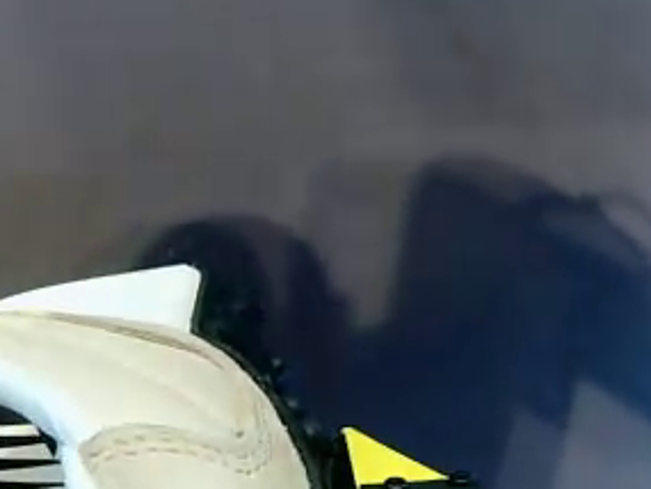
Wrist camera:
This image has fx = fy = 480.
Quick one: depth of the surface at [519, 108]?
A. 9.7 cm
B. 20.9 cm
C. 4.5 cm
B

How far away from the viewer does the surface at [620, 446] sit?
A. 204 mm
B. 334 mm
A

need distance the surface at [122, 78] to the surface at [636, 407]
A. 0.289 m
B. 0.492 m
A

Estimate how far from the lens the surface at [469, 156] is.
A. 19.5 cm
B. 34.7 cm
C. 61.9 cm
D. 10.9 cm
A

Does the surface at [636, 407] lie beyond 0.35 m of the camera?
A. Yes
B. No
B

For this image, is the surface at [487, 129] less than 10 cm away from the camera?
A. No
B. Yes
A

